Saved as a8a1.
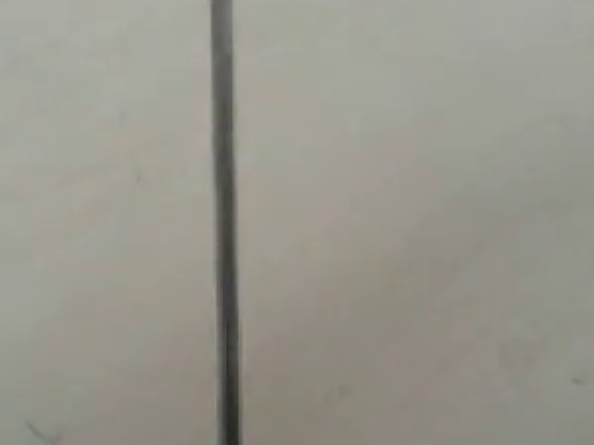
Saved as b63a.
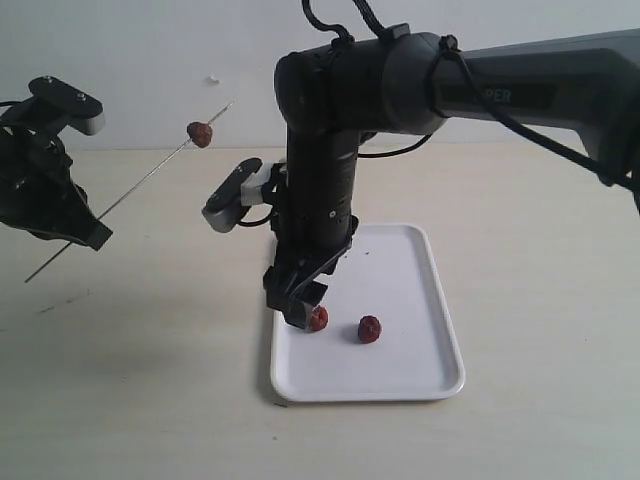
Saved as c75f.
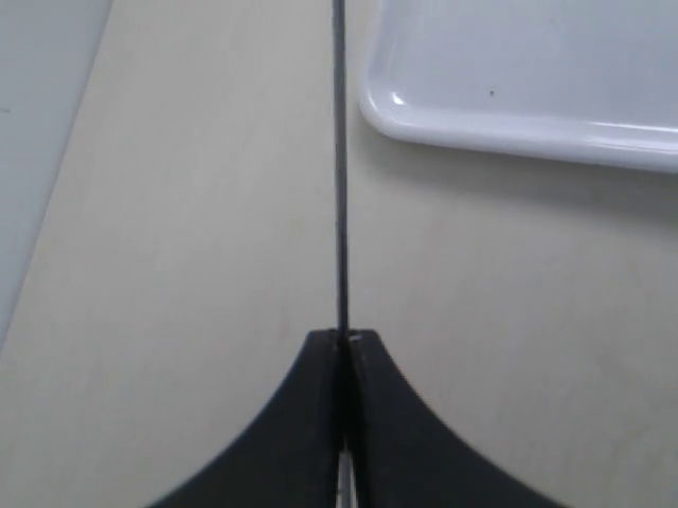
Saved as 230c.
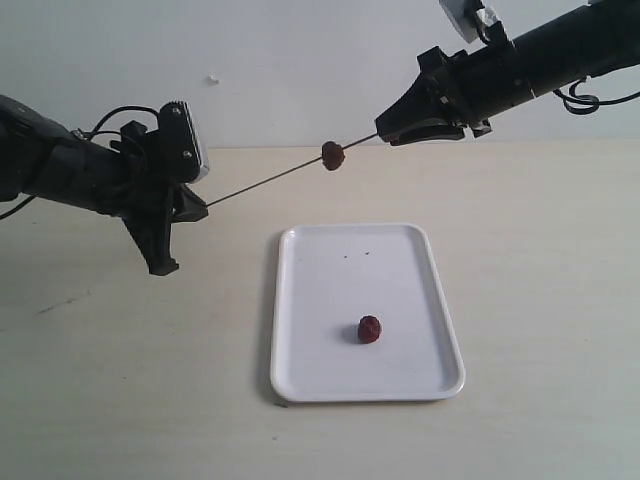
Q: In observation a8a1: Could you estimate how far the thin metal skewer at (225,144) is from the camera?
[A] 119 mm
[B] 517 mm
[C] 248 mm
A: [C] 248 mm
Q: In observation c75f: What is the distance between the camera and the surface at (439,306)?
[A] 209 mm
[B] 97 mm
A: [A] 209 mm
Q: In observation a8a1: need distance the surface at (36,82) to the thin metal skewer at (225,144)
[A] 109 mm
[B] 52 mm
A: [B] 52 mm
